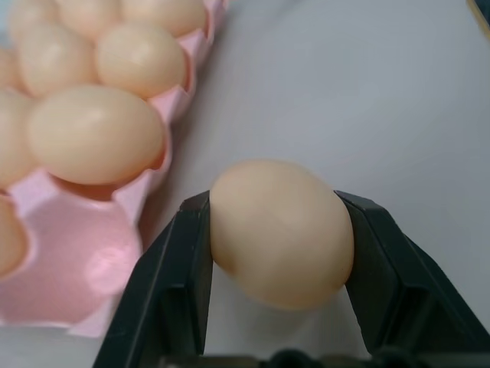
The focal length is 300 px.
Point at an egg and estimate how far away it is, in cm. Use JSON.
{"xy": [283, 238], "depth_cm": 7.4}
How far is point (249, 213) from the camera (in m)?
0.079
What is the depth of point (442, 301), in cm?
6.0
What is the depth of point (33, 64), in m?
0.133
